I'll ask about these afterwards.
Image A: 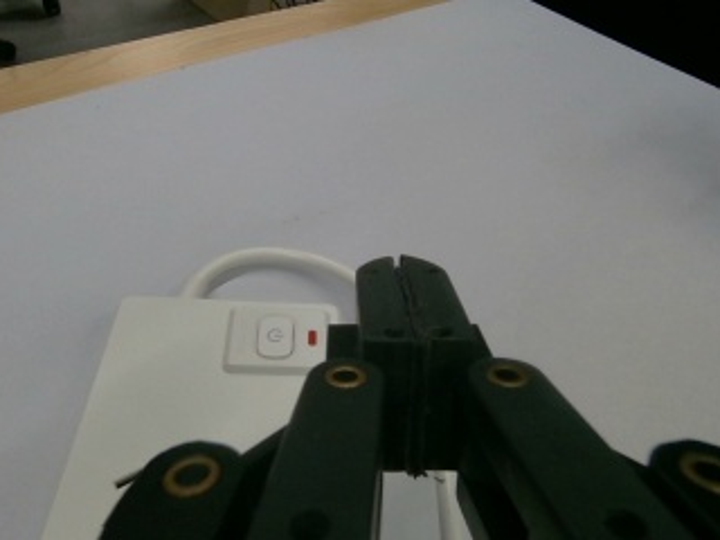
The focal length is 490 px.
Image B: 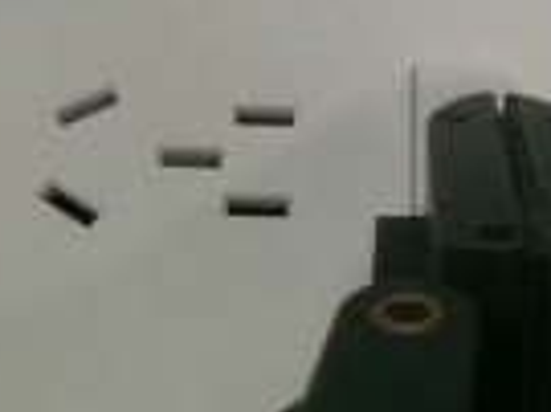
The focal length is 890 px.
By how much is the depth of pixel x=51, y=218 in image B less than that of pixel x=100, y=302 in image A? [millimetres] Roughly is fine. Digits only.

96

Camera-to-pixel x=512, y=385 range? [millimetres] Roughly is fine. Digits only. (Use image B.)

80

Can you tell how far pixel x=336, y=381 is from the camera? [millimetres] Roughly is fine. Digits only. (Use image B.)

67

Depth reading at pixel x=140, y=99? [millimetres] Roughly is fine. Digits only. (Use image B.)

121

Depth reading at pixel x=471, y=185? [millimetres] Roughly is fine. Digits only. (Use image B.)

84

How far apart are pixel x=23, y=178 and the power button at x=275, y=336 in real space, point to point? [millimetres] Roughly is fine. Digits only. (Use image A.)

181

